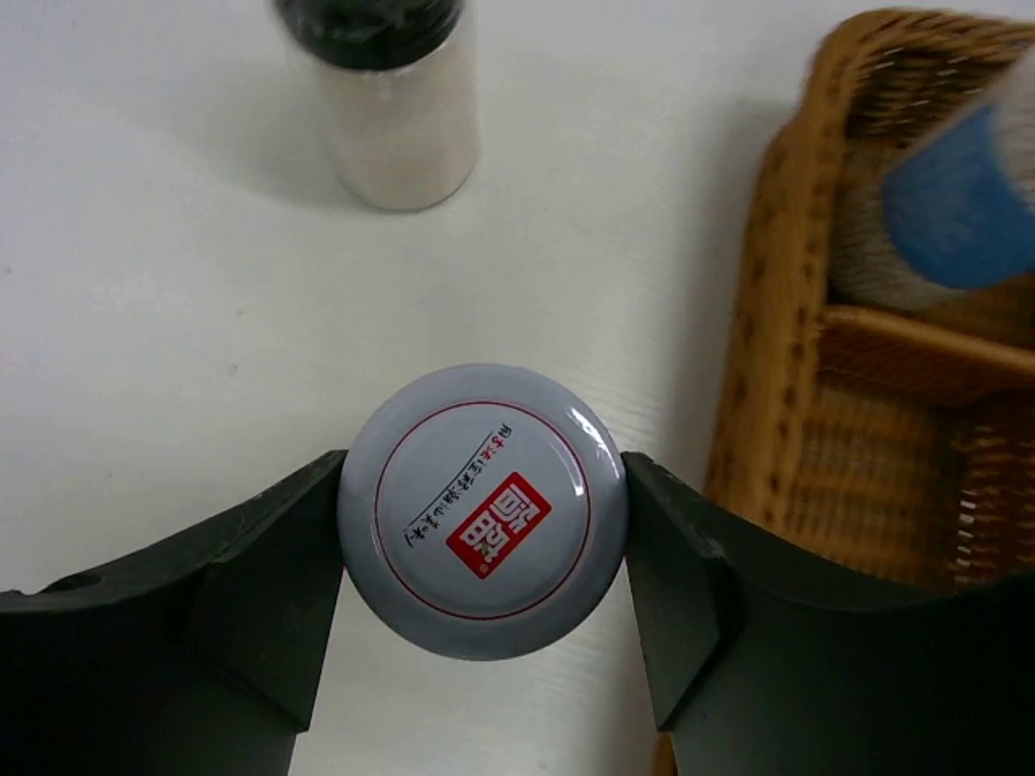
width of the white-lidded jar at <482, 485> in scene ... 6.0 cm
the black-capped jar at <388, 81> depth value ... 18.7 cm
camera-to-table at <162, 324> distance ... 25.7 cm
